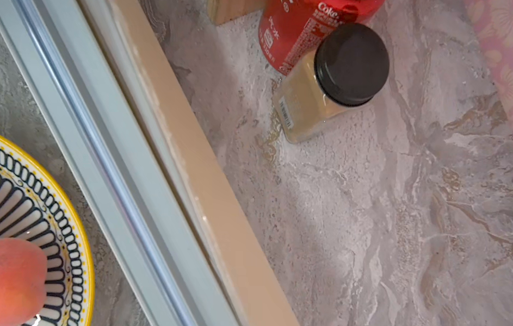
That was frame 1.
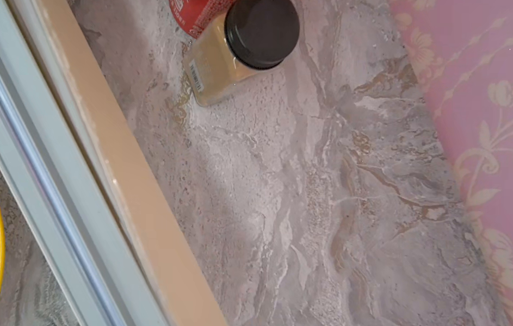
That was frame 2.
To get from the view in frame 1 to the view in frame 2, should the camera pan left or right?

Right.

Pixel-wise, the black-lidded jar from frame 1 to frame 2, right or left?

Left.

